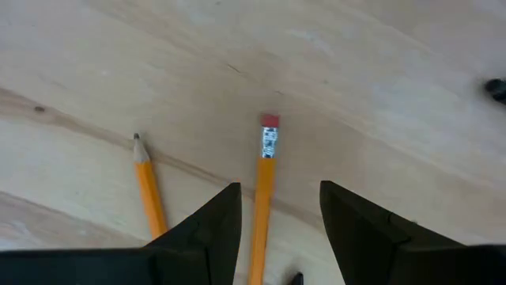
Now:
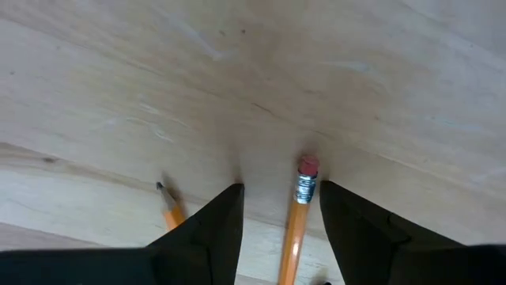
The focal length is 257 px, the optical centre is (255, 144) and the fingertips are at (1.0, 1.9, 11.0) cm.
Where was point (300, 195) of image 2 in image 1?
[265, 150]
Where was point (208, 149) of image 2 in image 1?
[183, 104]
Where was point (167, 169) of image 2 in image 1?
[145, 120]
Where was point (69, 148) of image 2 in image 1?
[62, 97]
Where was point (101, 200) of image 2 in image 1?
[77, 154]
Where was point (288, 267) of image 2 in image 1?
[258, 251]
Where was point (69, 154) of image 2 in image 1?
[61, 104]
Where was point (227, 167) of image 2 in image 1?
[197, 122]
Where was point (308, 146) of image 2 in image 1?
[269, 104]
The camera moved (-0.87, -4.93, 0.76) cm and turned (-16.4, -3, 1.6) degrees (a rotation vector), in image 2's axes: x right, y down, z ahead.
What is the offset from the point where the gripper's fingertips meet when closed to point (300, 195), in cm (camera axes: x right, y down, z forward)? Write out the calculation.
Match in image 1: (265, 150)
Lens distortion: small
With the camera's turn undone = (265, 150) rotated by (16.4, 3, -1.6) degrees = (278, 74)
Disparity in y = 74 − 195 = -121 px
Pixels from centre = 74 − 144 = -70 px
Depth = (focal length × move down − pixels from centre × move ahead) / disparity = (257 × (-4.93) − (-70) × 0.76) / (-121) = (-1267.01 − (-53.2)) / (-121) = -1213.81 / (-121) = 10.0 cm
Right of the camera = (x − centre x) × depth / focal length = (300 − 255) × 10.0 / 257 = 1.8 cm
Down from the camera = (y − centre y) × depth / focal length = (195 − 144) × 10.0 / 257 = 2.0 cm
Offset = (right, down, depth) − fingertips = (1.8, 2.0, 10.0) − (1.0, 1.9, 11.0) = (0.8, 0.1, -1.0) cm
If I closed now, would that point be between the fingertips? yes
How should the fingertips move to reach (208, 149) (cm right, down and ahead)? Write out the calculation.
Match in image 1: (183, 104)
Lens distortion: small
With the camera's turn undone = (183, 104) rotated by (16.4, 3, -1.6) degrees = (189, 26)
Disparity in y = 26 − 149 = -123 px
Pixels from centre = 26 − 144 = -118 px
Depth = (focal length × move down − pixels from centre × move ahead) / disparity = (257 × (-4.93) − (-118) × 0.76) / (-123) = (-1267.01 − (-89.68)) / (-123) = -1177.33 / (-123) = 9.6 cm
Right of the camera = (x − centre x) × depth / focal length = (208 − 255) × 9.6 / 257 = -1.8 cm
Down from the camera = (y − centre y) × depth / focal length = (149 − 144) × 9.6 / 257 = 0.2 cm
Offset = (right, down, depth) − fingertips = (-1.8, 0.2, 9.6) − (1.0, 1.9, 11.0) = (-2.8, -1.7, -1.4) cm
If I closed now, would that point be between the fingertips? no
